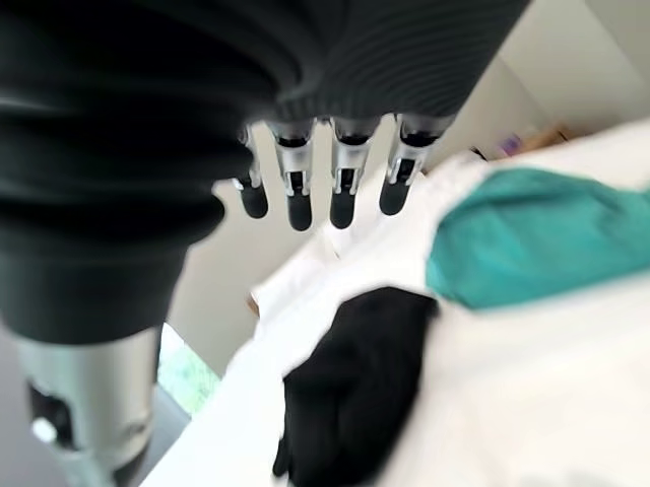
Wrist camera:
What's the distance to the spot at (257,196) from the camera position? 0.17 metres
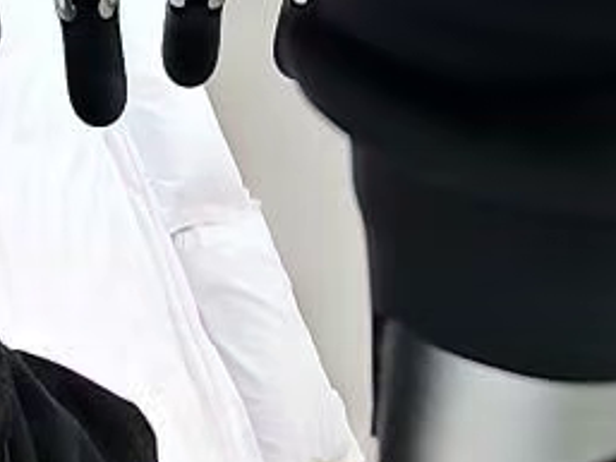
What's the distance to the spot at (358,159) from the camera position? 0.07 metres
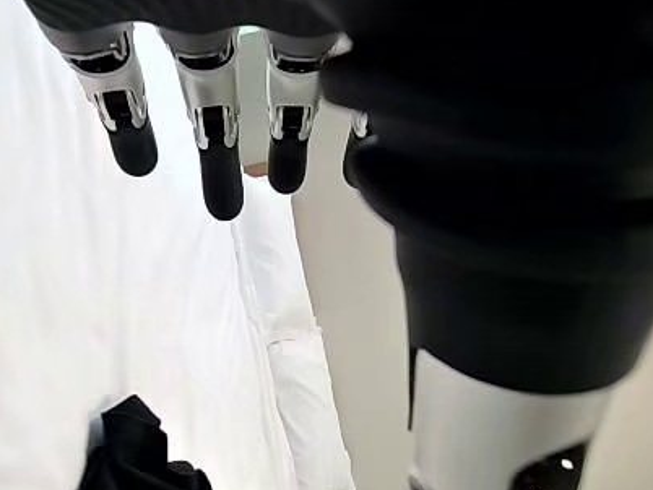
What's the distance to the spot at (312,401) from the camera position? 1.32 metres
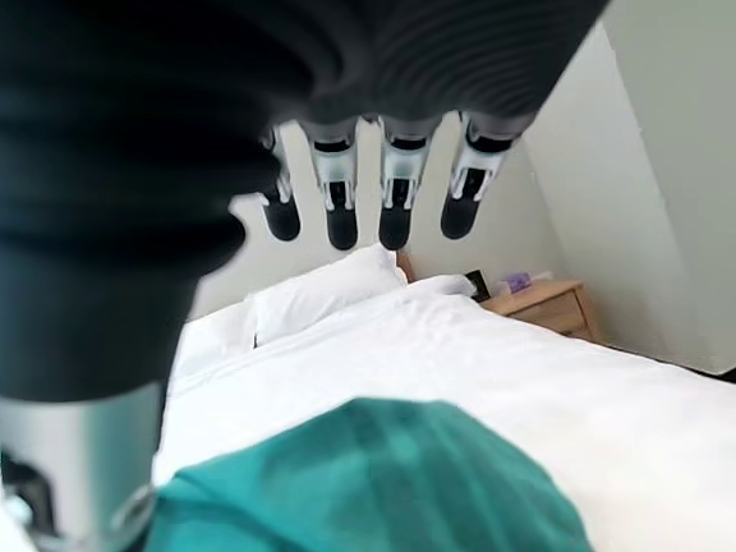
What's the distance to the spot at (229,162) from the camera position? 0.06 metres
